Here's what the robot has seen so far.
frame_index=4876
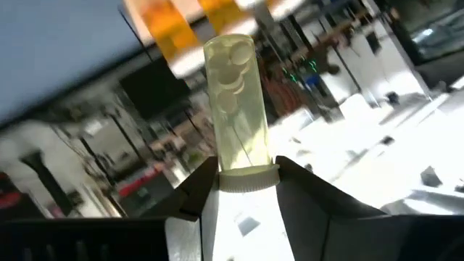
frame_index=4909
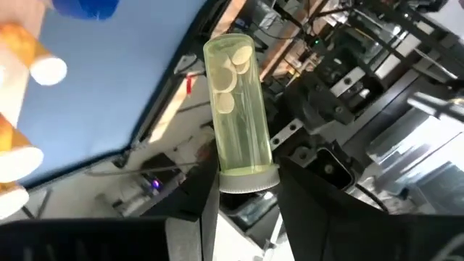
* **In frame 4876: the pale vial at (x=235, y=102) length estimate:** 2.6 inches
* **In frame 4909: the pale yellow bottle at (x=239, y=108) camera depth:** 3.8 inches
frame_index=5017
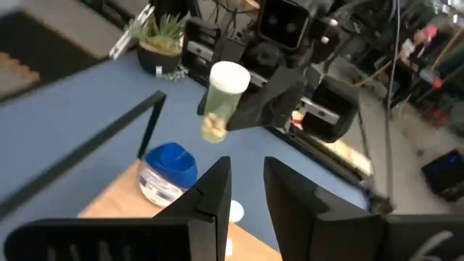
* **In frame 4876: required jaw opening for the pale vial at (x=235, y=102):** 0.9 inches
